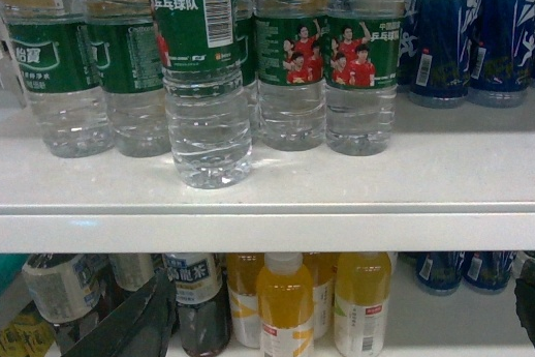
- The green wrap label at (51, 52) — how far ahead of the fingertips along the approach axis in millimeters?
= 256
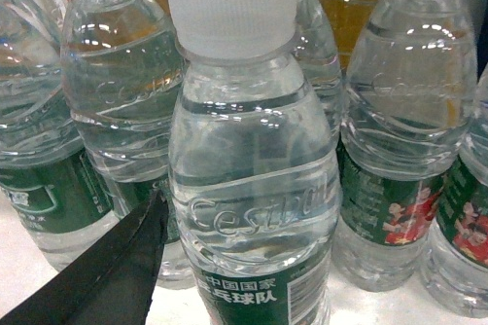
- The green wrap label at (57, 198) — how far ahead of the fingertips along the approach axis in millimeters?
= 83
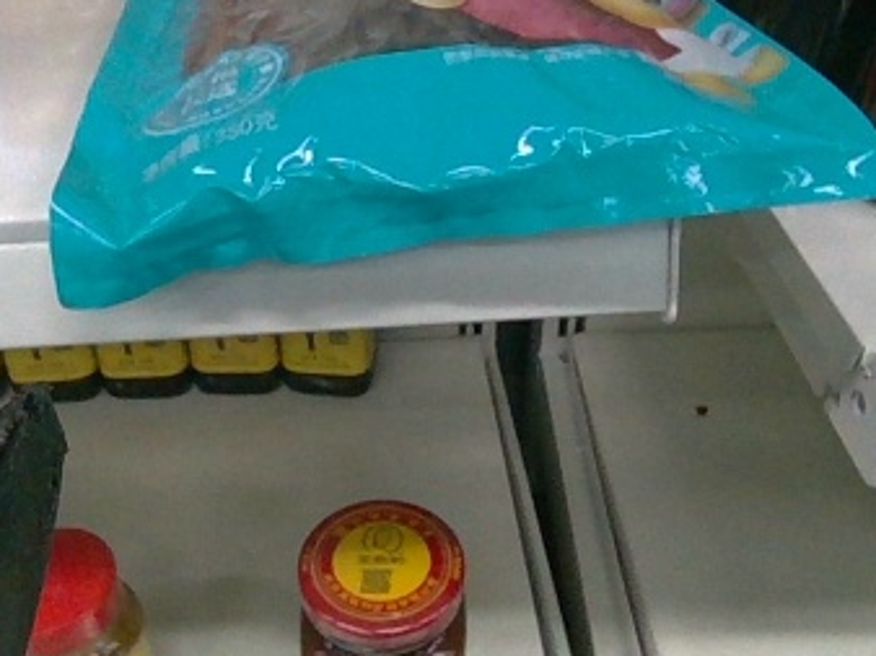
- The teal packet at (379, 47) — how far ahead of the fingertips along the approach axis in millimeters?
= 189
